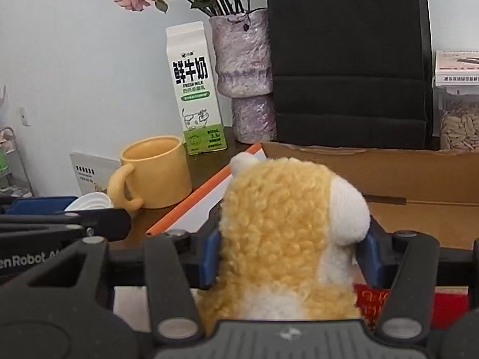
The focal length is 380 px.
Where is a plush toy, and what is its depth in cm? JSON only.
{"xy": [292, 222], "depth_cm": 10.7}
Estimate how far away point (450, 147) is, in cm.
53.1
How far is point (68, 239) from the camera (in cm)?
12.5
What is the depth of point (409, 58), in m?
0.520
